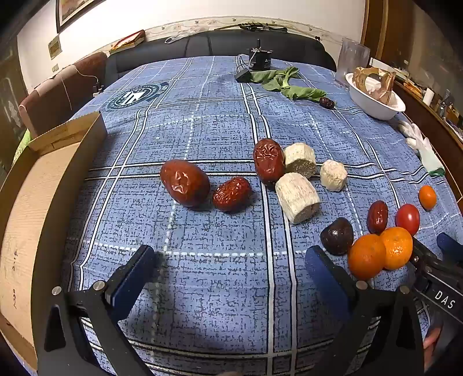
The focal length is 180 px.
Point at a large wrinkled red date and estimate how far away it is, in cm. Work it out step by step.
Position in the image: (269, 157)
Opposite edges: (254, 164), (284, 158)
Size in pixels = √((284 - 254)² + (164 - 158)²) = 31 px
Physical size ≈ 2.4 cm
Distance = focal length · physical size / size in pixels = 180 · 2.4 / 31 = 13.9 cm
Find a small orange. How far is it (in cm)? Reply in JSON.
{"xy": [367, 253], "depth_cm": 8.5}
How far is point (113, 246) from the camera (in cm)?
11.1
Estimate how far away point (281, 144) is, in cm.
17.6
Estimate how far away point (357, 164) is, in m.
0.164
